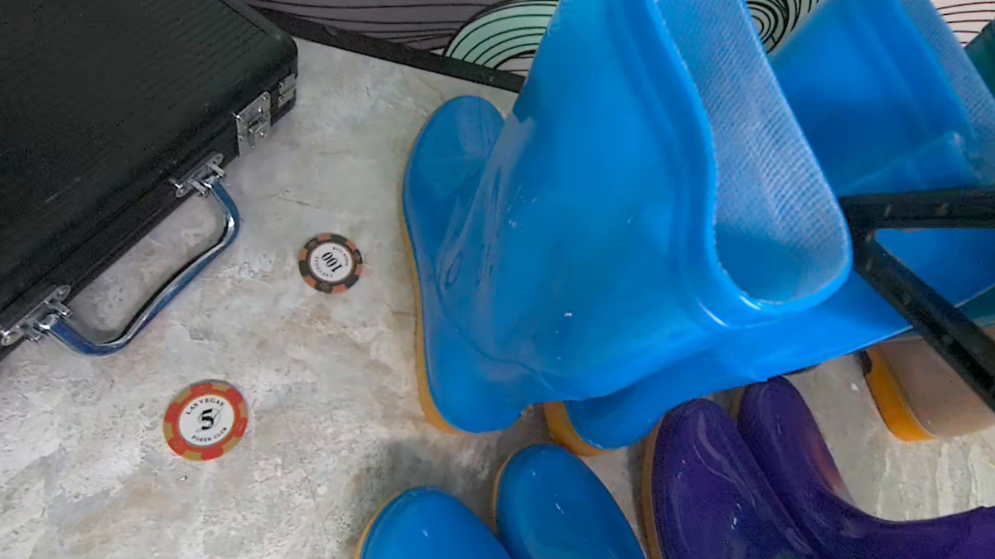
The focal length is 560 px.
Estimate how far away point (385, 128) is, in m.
0.438
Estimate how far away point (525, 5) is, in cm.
49.0
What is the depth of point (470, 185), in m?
0.378
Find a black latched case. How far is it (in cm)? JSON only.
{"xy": [11, 70], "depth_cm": 28.5}
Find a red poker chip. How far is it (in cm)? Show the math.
Position in the image: (205, 419)
Endpoints: (189, 386), (223, 455)
Apparent span = √((223 - 189)² + (455 - 386)²) = 77 px
Real span ≈ 4.1 cm
Distance = focal length × real span / apparent span = 560 × 4.1 / 77 = 29.8 cm
